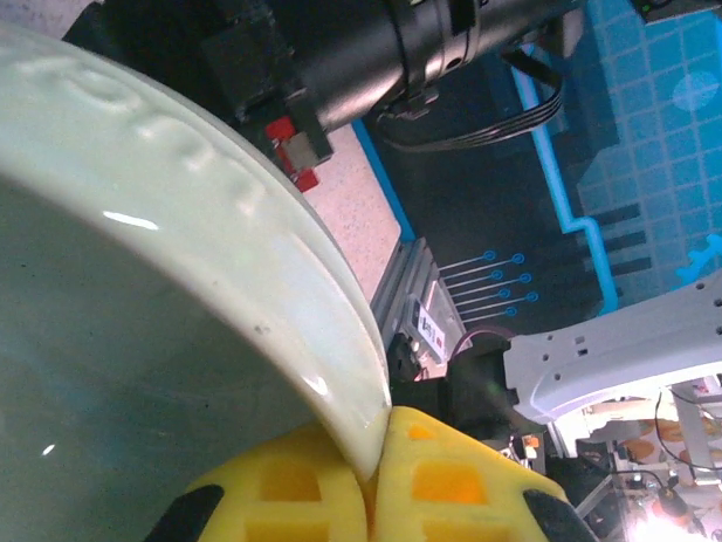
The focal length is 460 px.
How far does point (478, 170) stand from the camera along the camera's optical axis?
640 millimetres

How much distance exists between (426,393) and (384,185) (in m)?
0.326

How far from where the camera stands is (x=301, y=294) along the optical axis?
0.212 feet

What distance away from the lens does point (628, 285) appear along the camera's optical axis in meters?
0.671

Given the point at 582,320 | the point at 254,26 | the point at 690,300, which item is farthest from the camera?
the point at 582,320

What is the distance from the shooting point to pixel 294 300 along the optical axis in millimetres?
63

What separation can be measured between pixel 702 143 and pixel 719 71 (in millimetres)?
81

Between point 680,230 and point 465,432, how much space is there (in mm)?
452

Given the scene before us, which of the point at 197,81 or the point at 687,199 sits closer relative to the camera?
the point at 197,81

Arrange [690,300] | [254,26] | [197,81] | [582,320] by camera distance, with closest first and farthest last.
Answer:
[254,26] → [197,81] → [690,300] → [582,320]

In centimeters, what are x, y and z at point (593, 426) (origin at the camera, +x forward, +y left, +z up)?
(126.9, -65.7, -43.9)

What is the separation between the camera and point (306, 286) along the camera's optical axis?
0.066 metres

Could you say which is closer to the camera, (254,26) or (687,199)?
(254,26)

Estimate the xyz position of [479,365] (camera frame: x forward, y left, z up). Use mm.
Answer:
(400, -104, -83)

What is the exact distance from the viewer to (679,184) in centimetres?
57.8

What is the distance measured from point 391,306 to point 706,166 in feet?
1.411

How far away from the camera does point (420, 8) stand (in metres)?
0.129

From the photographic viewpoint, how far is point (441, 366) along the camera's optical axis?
62.3 cm

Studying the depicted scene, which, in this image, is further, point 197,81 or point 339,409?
point 197,81

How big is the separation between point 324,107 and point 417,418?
0.094 meters

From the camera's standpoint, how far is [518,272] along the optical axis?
0.708 m

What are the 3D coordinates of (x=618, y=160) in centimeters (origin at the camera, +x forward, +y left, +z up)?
(58.2, -33.4, 14.2)
